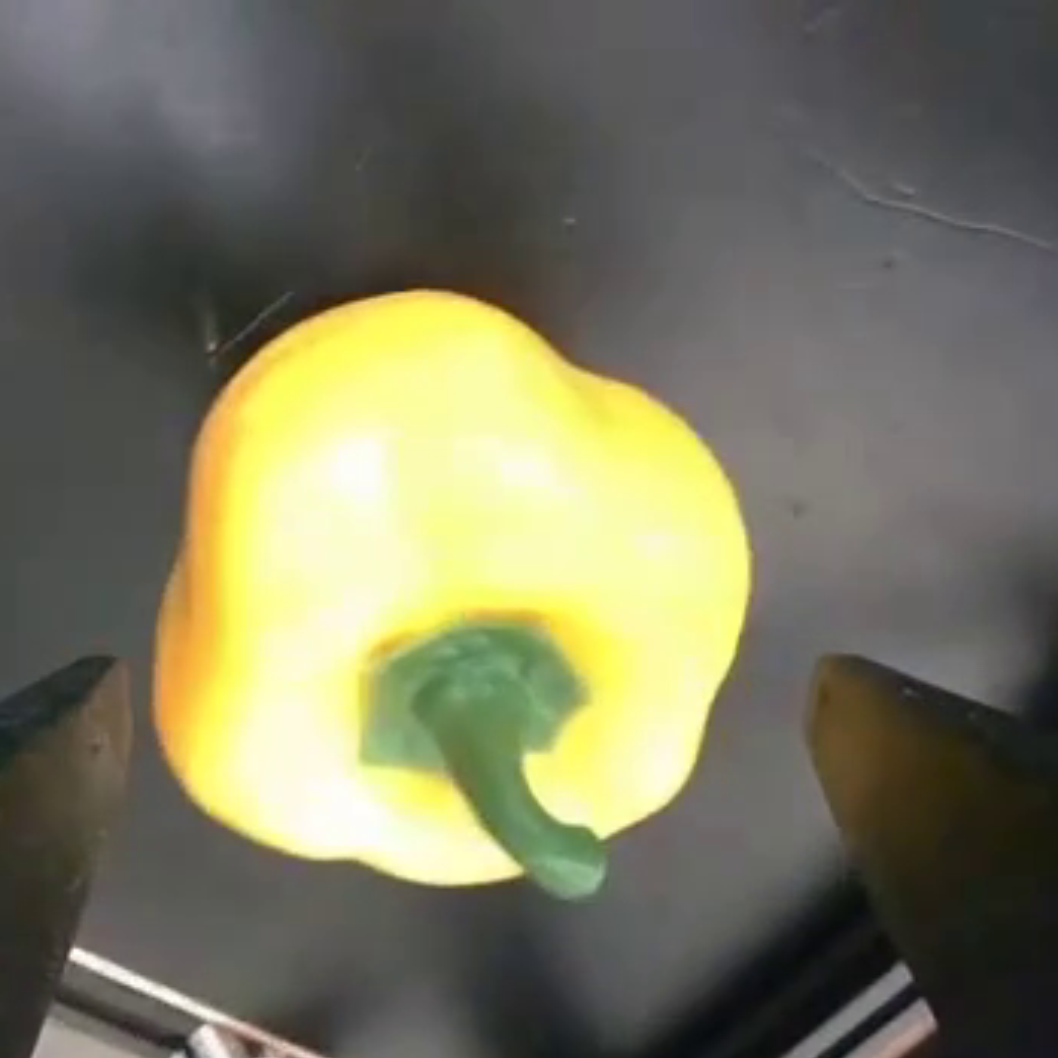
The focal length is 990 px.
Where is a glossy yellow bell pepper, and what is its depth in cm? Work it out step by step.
Pixel: (451, 579)
Opposite edges: (184, 532), (733, 654)
Size in pixels = √((733 - 184)² + (654 - 532)²) = 562 px
Real size ≈ 6.7 cm
Distance from the camera = focal length × real size / size in pixels = 990 × 6.7 / 562 = 11.8 cm
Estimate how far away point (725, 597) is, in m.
0.115
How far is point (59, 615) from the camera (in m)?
0.201
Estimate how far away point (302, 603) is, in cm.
11.0
